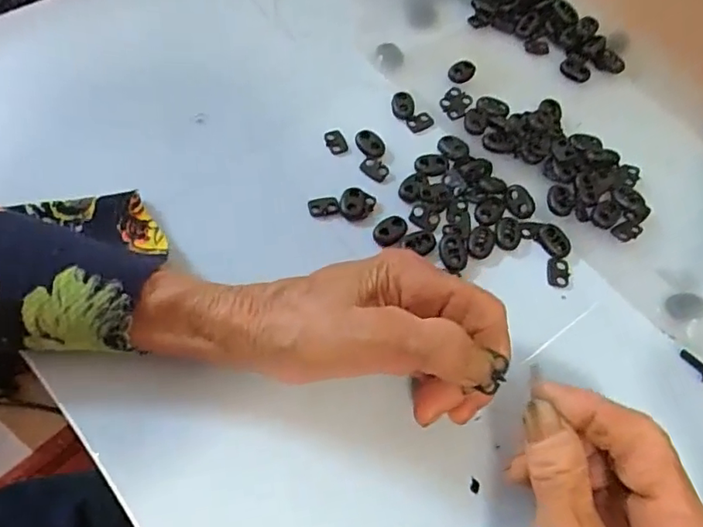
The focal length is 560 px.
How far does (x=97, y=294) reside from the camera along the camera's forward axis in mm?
250

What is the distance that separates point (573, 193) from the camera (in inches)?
13.33

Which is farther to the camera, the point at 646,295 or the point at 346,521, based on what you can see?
the point at 646,295

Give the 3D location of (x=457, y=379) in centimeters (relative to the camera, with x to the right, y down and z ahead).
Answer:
(4.4, 4.8, 23.0)

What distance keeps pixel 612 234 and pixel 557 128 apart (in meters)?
0.08

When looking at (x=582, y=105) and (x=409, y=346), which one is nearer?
(x=409, y=346)

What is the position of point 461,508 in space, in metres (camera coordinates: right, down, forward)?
(0.051, 0.114, 0.262)

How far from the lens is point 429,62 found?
15.54 inches

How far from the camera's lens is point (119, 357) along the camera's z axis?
0.904 ft

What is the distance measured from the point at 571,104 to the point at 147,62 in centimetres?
32.1

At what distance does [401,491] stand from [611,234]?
0.628ft

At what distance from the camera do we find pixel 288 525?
0.850 ft

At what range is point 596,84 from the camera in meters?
0.41

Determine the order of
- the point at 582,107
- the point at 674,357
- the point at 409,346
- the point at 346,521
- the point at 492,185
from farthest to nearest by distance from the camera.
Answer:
the point at 582,107 → the point at 492,185 → the point at 674,357 → the point at 346,521 → the point at 409,346

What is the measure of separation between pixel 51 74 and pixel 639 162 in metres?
0.44

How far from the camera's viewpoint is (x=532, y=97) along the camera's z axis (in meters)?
0.39

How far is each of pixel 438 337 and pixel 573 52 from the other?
29.1 cm

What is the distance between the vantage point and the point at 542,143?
0.36m

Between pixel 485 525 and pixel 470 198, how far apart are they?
0.18 meters

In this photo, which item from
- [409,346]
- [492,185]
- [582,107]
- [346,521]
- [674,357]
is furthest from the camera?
[582,107]

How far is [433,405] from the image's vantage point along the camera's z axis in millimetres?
245

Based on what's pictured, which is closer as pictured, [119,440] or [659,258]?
[119,440]

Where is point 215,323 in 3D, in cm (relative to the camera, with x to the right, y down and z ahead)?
(-5.9, 2.6, 24.3)
